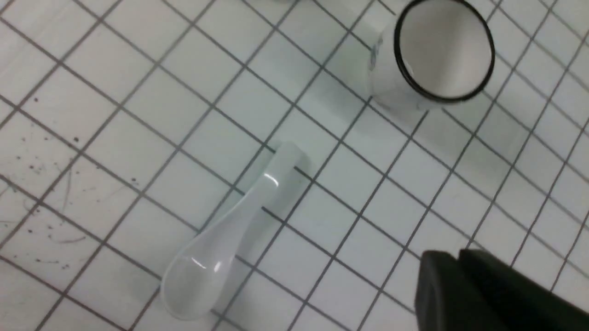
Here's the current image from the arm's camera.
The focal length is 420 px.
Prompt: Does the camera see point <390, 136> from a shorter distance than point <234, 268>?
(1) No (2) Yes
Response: (1)

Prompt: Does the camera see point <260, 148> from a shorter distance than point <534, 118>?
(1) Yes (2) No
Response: (1)

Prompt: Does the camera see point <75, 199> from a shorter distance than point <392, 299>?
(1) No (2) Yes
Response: (2)

